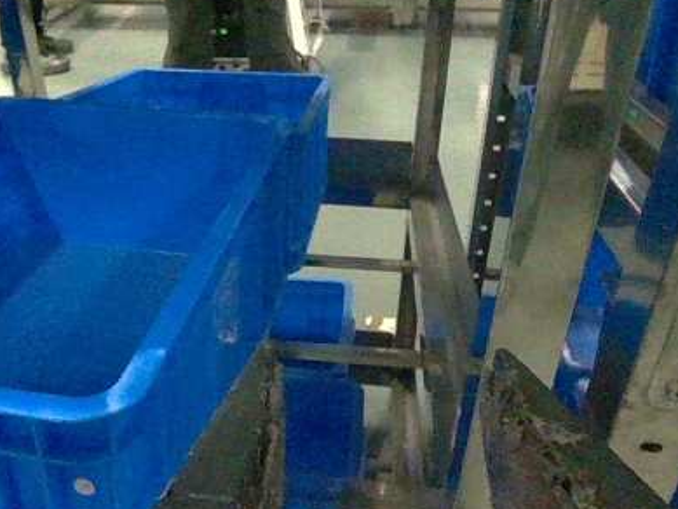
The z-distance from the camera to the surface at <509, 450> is 8.9 cm.
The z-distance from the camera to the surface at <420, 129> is 109.1 cm.
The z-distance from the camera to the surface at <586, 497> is 7.4 cm.
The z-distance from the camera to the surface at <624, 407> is 41.9 cm.
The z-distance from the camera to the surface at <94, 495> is 31.3 cm.
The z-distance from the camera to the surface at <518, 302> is 34.4 cm.
